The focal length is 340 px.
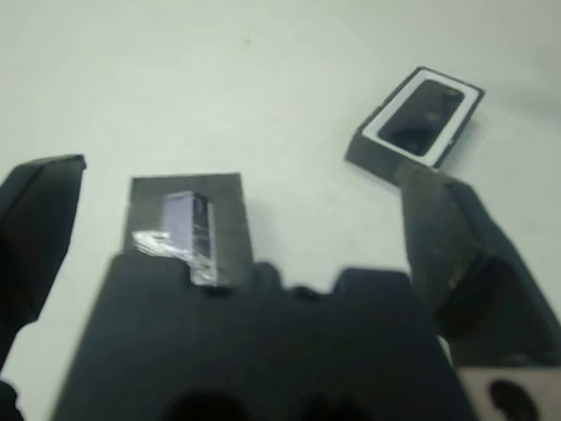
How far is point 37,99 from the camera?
240 millimetres

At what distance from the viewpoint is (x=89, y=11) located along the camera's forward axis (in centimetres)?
33.3

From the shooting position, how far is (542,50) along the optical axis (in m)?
0.340

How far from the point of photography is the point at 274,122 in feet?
0.819

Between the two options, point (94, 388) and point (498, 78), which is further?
point (498, 78)

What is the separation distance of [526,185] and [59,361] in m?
0.273

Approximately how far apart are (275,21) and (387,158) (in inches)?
8.53

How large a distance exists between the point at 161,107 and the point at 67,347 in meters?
0.174

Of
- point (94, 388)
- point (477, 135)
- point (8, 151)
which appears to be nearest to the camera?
point (94, 388)

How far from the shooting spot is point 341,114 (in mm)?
262

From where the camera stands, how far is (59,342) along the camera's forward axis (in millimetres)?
143

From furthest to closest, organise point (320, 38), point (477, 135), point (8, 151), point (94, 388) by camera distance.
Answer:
point (320, 38) → point (477, 135) → point (8, 151) → point (94, 388)

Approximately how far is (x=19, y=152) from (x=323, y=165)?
0.653ft

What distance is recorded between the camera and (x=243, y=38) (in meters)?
0.321

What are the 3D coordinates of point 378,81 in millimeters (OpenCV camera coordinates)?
(80, -107, 291)

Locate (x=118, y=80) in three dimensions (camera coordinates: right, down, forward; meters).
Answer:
(-0.132, -0.107, 0.265)

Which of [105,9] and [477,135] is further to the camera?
[105,9]

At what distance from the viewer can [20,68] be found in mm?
263

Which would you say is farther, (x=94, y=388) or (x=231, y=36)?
(x=231, y=36)

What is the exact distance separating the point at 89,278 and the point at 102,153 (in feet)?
0.296

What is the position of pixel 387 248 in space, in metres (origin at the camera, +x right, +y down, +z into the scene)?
(0.057, 0.020, 0.194)

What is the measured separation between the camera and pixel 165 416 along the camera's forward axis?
3.9cm

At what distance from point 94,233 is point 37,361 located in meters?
0.066
